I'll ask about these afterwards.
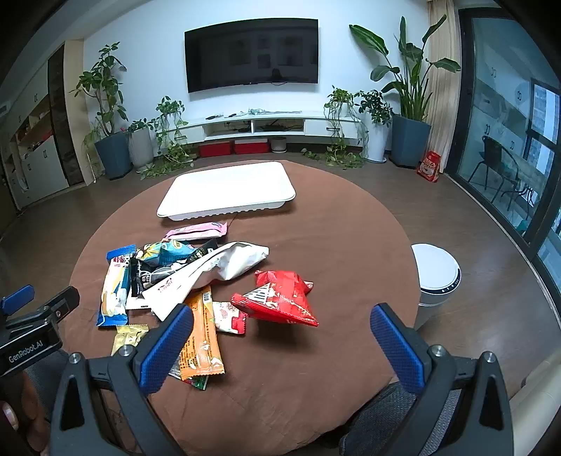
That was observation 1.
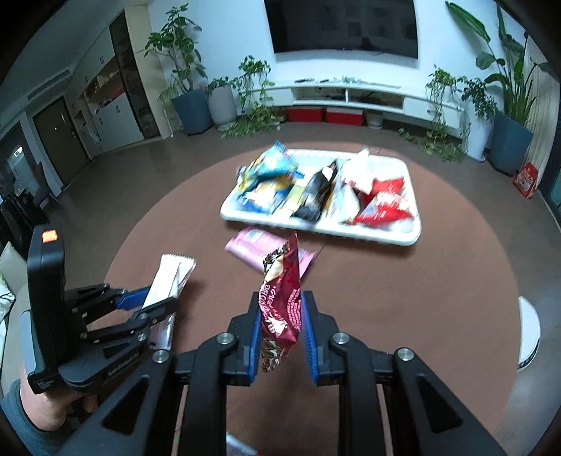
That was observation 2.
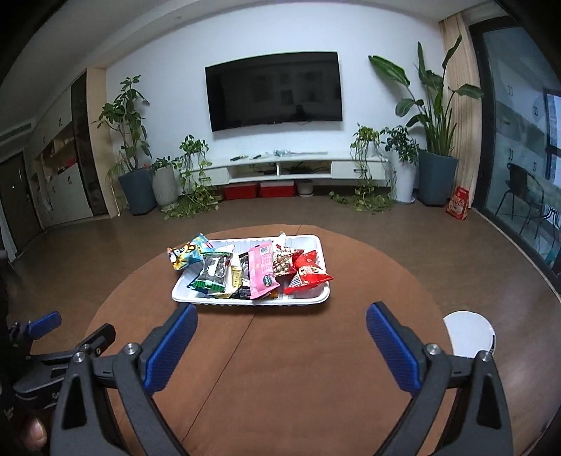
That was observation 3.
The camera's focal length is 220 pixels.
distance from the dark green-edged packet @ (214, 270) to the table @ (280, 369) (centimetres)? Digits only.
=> 21
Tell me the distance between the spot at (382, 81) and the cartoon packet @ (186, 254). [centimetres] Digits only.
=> 222
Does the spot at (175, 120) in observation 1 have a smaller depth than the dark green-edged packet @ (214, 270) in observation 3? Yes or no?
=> no
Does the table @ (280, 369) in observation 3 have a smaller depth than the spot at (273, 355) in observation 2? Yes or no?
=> no
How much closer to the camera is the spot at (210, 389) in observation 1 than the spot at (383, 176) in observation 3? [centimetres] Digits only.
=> 161
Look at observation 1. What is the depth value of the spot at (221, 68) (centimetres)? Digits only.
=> 151
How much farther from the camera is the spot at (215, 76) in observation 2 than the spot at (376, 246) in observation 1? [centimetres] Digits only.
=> 140
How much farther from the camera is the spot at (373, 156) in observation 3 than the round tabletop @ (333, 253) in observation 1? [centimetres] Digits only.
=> 144
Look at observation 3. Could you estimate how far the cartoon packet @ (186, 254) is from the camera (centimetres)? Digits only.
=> 38
